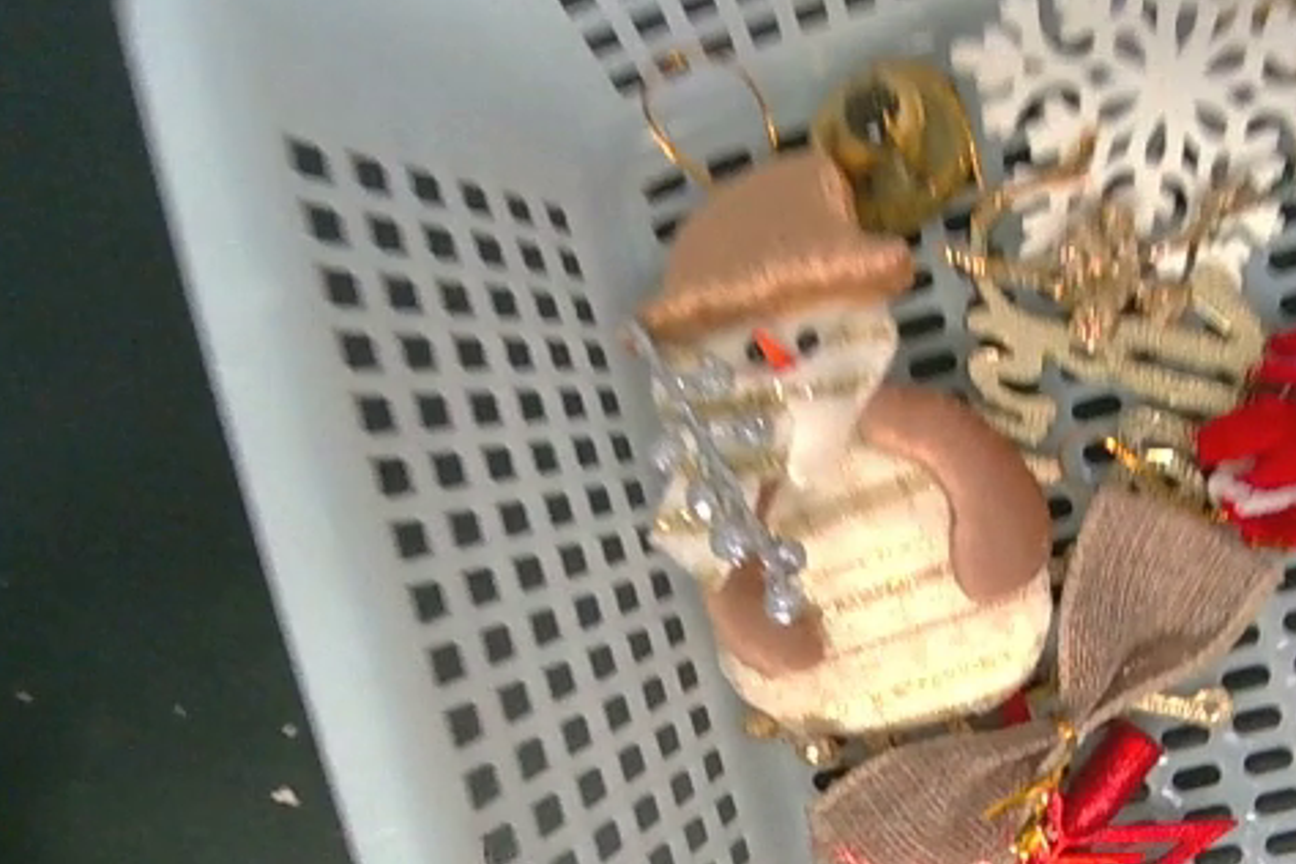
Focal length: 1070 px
longest extent of the snowman at column 865, row 548 = 12 centimeters
grip width for the snowman at column 865, row 548 = 7 centimeters
real distance the snowman at column 865, row 548 to the snowflake at column 1182, row 42 = 12 centimeters
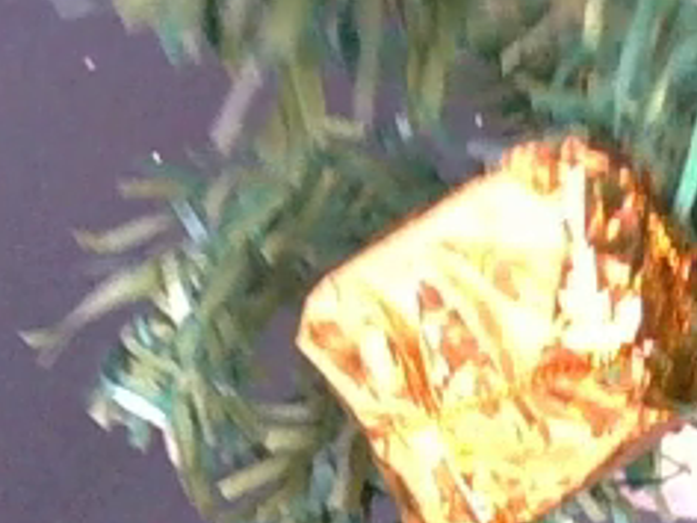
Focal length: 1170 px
grip width for the gold foil ornament = 4 centimeters
